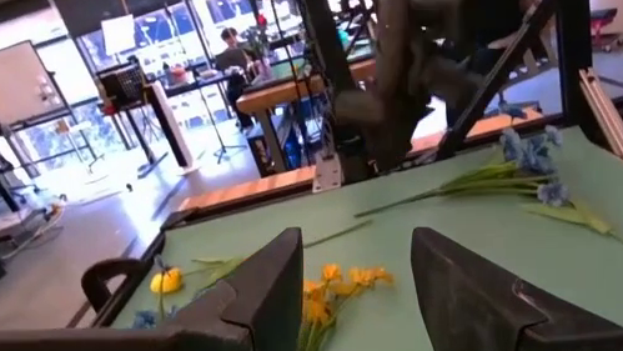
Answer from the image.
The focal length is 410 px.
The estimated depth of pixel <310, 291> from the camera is 17 inches.
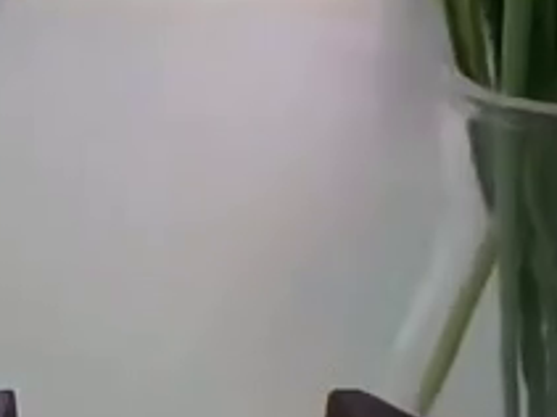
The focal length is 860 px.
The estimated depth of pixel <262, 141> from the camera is 18 inches.
